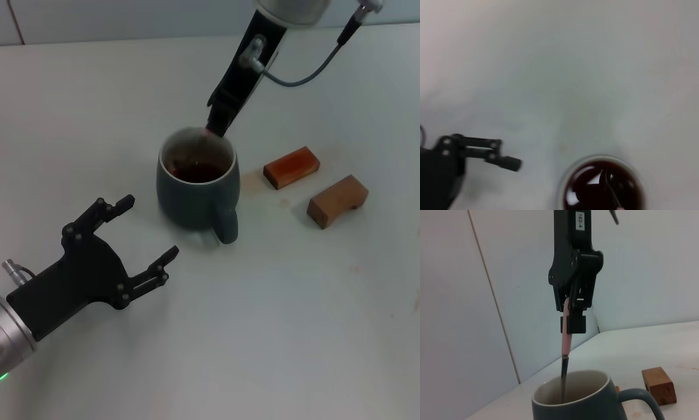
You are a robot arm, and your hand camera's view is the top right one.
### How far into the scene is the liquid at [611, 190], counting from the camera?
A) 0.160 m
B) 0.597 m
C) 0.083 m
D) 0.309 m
D

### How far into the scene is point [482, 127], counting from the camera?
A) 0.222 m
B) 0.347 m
B

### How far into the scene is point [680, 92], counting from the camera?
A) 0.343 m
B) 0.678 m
A

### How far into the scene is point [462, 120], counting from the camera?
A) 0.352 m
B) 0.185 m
A

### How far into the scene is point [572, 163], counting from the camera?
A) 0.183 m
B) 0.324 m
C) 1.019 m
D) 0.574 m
B

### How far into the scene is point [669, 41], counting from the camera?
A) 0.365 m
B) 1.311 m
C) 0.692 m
A

